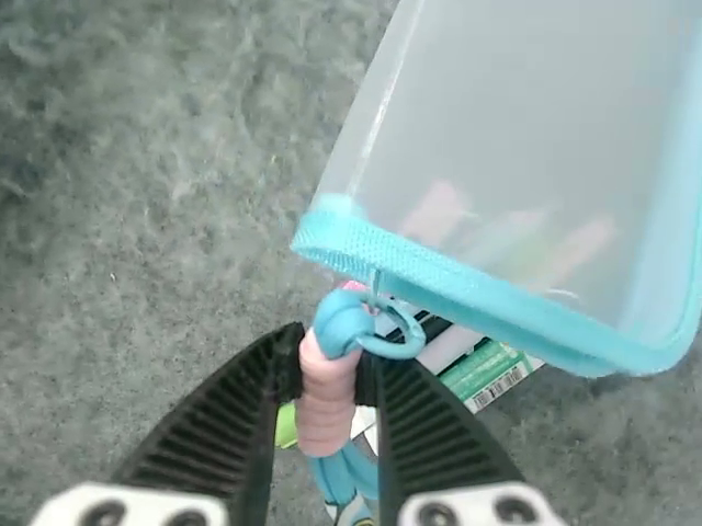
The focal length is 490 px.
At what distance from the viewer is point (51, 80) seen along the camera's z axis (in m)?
0.181

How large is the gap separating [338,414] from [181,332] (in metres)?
0.095

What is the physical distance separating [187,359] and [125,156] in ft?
0.264

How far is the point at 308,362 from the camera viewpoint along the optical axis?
0.375ft

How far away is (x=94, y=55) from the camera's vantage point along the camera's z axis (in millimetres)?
182

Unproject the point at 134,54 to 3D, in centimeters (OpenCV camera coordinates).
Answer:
(-8.4, -7.8, 18.4)

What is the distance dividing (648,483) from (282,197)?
20.1 cm

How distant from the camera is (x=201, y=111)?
188 mm

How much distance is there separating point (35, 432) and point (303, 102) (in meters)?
0.163

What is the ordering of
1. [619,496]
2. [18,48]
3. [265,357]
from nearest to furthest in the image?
1. [265,357]
2. [18,48]
3. [619,496]

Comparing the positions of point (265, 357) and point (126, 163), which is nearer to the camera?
point (265, 357)

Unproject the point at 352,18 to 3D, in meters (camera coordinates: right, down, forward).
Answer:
(-0.003, -0.095, 0.193)

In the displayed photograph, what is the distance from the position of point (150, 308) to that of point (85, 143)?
6.6 centimetres

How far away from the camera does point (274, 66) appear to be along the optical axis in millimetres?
190

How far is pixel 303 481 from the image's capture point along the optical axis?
20.1 cm

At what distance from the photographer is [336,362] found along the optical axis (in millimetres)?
115

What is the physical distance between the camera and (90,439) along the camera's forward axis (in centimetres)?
19.1

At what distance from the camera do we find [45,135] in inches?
7.14

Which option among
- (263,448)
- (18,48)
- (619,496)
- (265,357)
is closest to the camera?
(263,448)

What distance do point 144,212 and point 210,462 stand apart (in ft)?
0.422

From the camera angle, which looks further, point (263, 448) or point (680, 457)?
point (680, 457)

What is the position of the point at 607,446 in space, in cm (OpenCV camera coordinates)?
(10.6, 7.9, 21.4)
